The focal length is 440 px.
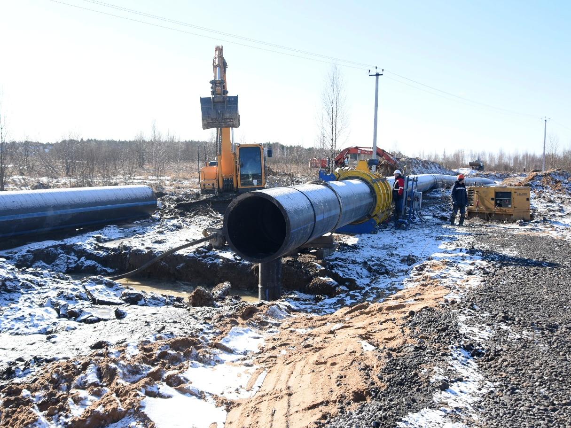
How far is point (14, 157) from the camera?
2713cm

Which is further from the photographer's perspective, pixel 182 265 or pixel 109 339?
pixel 182 265

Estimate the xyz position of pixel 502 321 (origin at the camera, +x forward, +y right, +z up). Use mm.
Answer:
(5035, 2442, -1207)

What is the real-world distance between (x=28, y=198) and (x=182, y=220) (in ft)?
14.3

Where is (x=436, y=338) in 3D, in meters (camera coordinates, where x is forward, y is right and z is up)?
(4.40, 1.49, -1.23)

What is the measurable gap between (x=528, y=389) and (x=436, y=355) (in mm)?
746

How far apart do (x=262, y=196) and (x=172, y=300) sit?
7.55 feet

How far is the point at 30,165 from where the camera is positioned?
3033cm

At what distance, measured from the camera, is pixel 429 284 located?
692cm

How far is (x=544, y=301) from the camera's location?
5.79 metres

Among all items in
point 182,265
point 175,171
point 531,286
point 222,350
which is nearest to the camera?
point 222,350

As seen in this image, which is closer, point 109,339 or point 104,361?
point 104,361

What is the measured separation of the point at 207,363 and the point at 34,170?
91.6 feet

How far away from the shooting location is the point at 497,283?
672 cm

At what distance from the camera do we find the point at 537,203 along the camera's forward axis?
1901 centimetres

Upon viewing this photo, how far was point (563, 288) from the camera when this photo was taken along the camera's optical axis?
6.41 meters

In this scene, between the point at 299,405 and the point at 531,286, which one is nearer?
the point at 299,405

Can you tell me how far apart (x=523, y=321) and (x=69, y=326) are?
529 centimetres

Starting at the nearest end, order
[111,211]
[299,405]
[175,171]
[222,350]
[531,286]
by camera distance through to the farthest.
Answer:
[299,405] < [222,350] < [531,286] < [111,211] < [175,171]

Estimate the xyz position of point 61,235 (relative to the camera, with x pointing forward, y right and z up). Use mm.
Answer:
(11104, -5704, -550)

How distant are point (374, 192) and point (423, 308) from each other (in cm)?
532

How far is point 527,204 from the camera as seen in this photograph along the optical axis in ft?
46.8

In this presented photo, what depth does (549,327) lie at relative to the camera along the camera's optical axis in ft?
15.9
